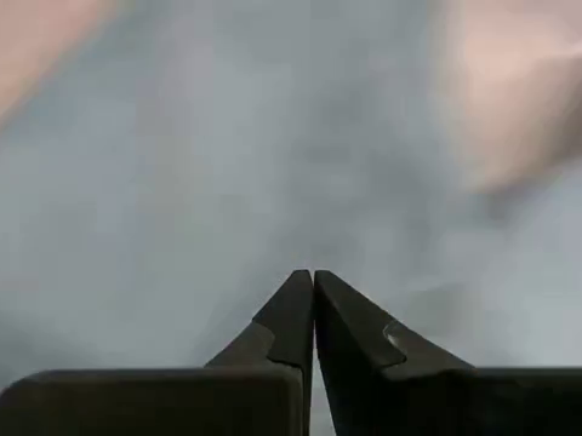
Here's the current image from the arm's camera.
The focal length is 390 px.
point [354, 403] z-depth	7.0 cm
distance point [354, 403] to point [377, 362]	1.5 cm
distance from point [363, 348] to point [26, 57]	21.6 cm
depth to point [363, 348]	6.5 cm
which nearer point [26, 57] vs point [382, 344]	Point [382, 344]
